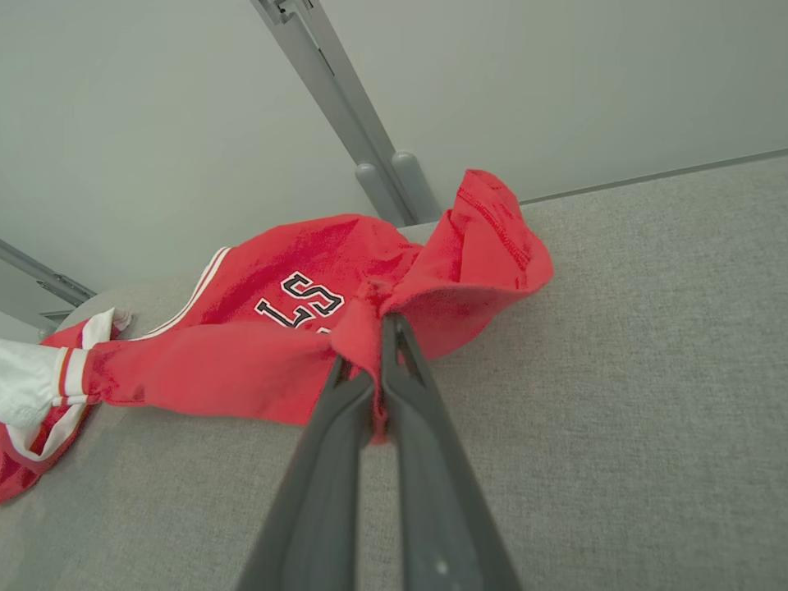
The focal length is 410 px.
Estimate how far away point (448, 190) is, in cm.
68.0
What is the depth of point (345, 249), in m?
0.354
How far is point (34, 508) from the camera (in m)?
0.382
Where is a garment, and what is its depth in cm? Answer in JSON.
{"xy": [296, 292], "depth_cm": 35.6}
